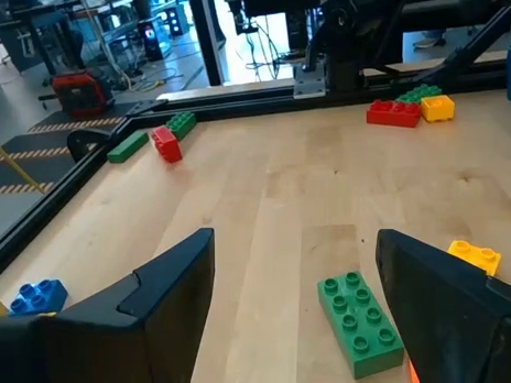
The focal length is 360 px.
Which sideways nudge to the small yellow block at 482,256 is the risky one with the green block at 369,340 nearby, left or right from the camera's view?

Left

If I put my fingers on the left side of the small yellow block at 482,256, from the camera's view, are they between the small yellow block at 482,256 and the green block at 369,340?

Yes

Turn the image upside down: which of the green block at 369,340 or the small yellow block at 482,256 would now appear higher?

The green block

